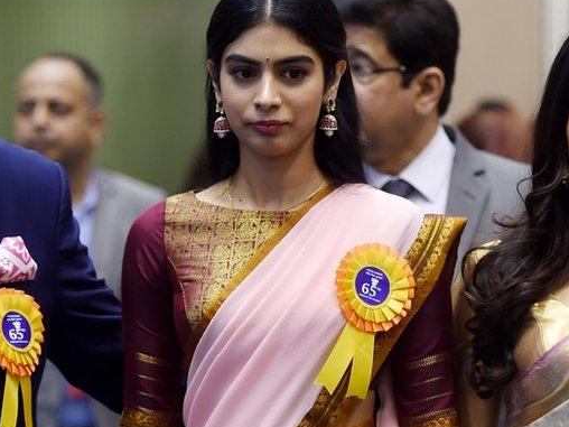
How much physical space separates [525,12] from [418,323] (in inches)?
174

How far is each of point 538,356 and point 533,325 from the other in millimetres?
70

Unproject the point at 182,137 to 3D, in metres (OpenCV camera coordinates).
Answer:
(-0.48, -0.35, 7.94)

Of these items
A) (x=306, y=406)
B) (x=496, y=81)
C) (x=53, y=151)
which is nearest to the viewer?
(x=306, y=406)

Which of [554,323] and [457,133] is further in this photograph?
[457,133]

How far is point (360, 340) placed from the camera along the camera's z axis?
11.1 ft

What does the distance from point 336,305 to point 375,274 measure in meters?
0.10

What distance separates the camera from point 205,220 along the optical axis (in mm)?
3535

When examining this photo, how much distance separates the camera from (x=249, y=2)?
347 centimetres

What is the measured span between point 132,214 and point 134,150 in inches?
83.5

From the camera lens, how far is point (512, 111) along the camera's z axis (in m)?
6.94

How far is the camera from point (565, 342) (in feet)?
11.4

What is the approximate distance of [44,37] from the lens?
26.1 ft

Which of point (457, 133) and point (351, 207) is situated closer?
point (351, 207)

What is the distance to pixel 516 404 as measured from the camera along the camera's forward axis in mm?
3557

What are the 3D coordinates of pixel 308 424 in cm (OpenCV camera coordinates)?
(5, 42, 339)

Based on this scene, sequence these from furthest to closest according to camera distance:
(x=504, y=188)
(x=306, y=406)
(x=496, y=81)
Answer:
(x=496, y=81)
(x=504, y=188)
(x=306, y=406)

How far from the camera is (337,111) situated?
359 centimetres

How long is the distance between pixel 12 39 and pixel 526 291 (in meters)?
4.83

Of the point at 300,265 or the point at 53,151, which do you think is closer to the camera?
the point at 300,265

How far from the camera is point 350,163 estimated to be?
362 centimetres

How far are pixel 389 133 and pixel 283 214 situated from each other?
4.37 feet

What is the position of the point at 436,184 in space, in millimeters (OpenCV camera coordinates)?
(423, -81, 4771)
